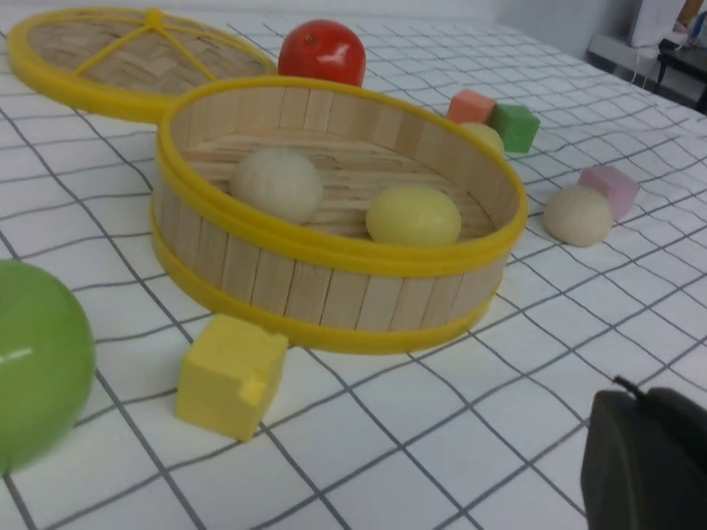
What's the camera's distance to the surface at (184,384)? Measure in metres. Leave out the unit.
0.272
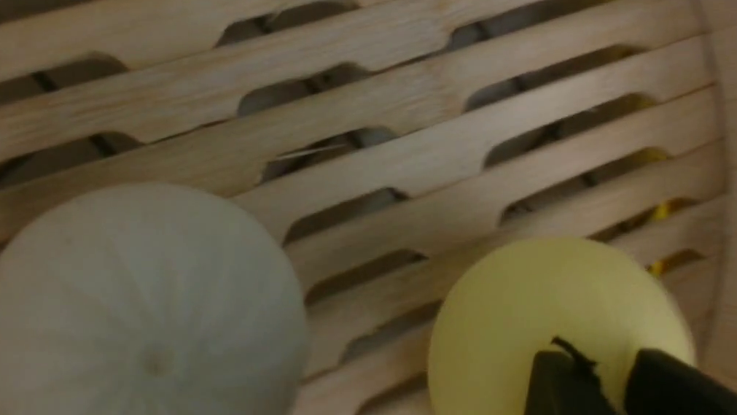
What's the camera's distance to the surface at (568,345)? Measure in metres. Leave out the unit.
0.111
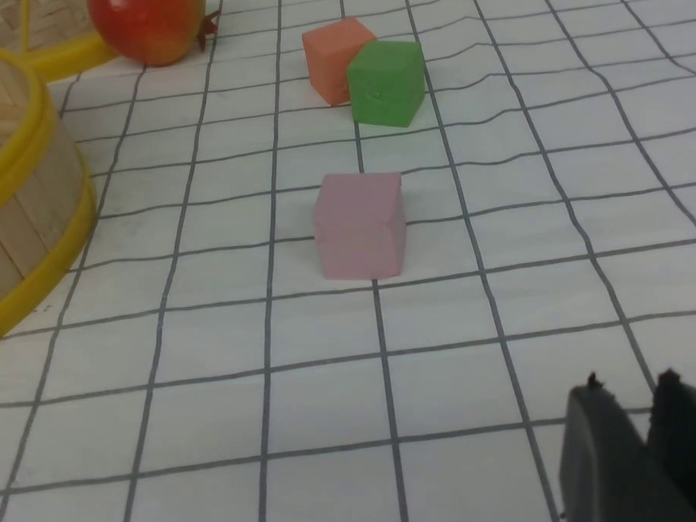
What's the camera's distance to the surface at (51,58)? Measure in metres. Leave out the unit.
0.506
